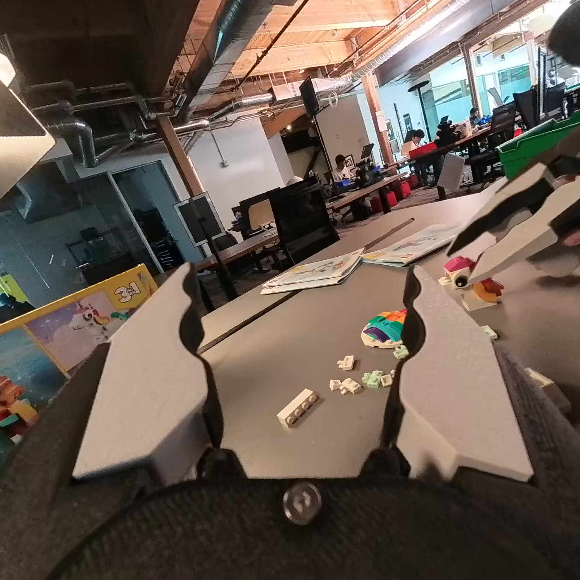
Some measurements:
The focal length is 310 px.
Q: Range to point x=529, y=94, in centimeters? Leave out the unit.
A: 170.9
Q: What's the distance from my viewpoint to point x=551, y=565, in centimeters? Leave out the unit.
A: 4.4
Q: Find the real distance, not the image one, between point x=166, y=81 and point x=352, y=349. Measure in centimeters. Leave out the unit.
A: 521.3
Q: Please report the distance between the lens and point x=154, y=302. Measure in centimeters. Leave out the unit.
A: 10.5
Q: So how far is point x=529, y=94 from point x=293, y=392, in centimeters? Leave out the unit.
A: 232.4
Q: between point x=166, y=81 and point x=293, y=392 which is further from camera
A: point x=166, y=81
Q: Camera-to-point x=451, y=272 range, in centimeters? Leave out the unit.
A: 26.7
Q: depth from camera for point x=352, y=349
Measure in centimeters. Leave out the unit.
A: 29.2
